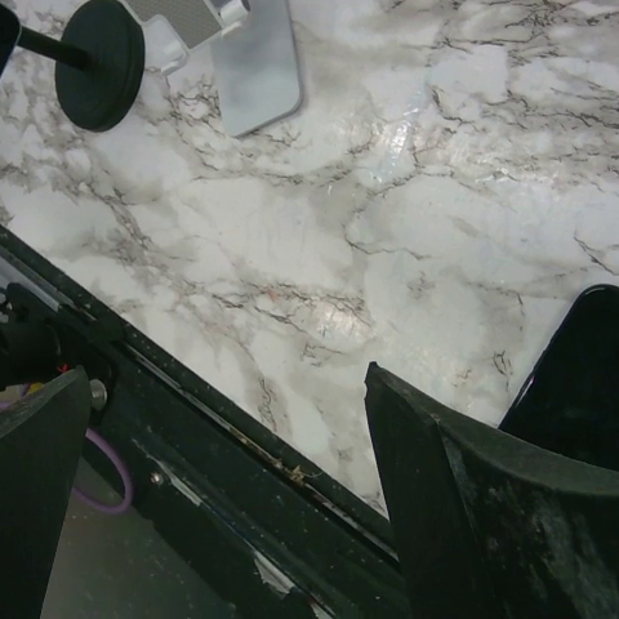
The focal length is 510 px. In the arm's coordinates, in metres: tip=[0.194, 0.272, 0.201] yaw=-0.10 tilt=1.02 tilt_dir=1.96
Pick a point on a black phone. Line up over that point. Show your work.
Black phone: pixel (586, 402)
Where the gripper would land: (431, 338)
Error right in the picture ≈ 0.077 m
Error up in the picture ≈ -0.029 m
Picture right, in the arm's axes = (cos(yaw), sin(yaw)) = (cos(-0.10), sin(-0.10)) = (0.995, -0.100)
Picture up, in the arm's axes = (-sin(yaw), cos(yaw)) = (0.100, 0.995)
Move = error right × picture right + error up × picture up = 0.077 × (0.995, -0.100) + (-0.029) × (0.100, 0.995) = (0.074, -0.037) m
New position = tip + move = (0.194, 0.272) + (0.074, -0.037) = (0.268, 0.235) m
Distance to move = √(0.074² + (-0.037)²) = 0.083 m
Lined up already (within 0.02 m)? 0.083 ≥ 0.02, so no
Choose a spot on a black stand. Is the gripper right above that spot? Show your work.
Black stand: pixel (98, 54)
Where the gripper would land: (431, 338)
Error right in the picture ≈ -0.271 m
Error up in the picture ≈ 0.238 m
Picture right, in the arm's axes = (cos(yaw), sin(yaw)) = (cos(-0.10), sin(-0.10)) = (0.995, -0.100)
Picture up, in the arm's axes = (-sin(yaw), cos(yaw)) = (0.100, 0.995)
Move = error right × picture right + error up × picture up = -0.271 × (0.995, -0.100) + 0.238 × (0.100, 0.995) = (-0.246, 0.264) m
New position = tip + move = (0.194, 0.272) + (-0.246, 0.264) = (-0.052, 0.536) m
Distance to move = √((-0.246)² + 0.264²) = 0.361 m
Lined up (within 0.02 m)? 0.361 ≥ 0.02, so no
